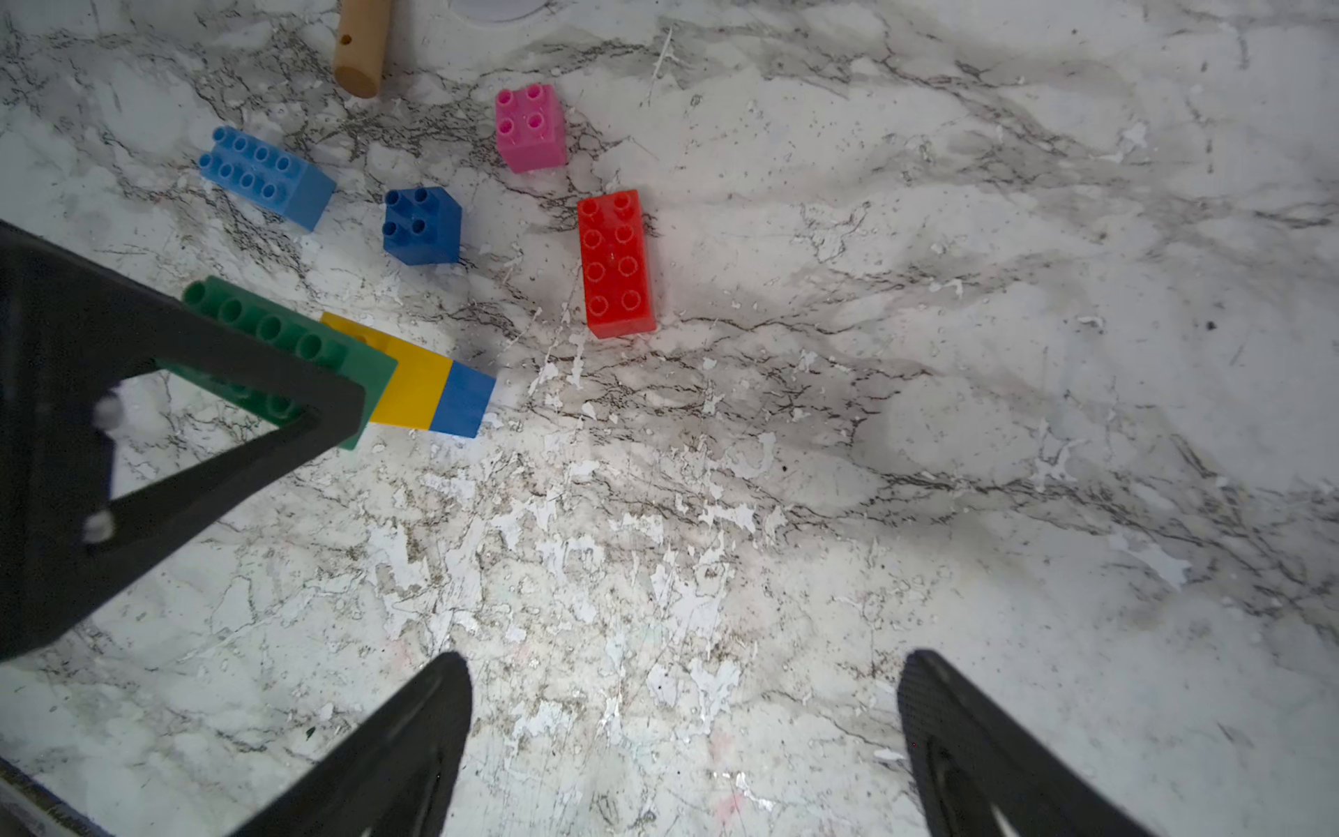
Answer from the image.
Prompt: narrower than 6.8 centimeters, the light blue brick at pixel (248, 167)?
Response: yes

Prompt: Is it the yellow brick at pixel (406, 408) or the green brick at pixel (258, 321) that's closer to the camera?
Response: The closer one is the green brick.

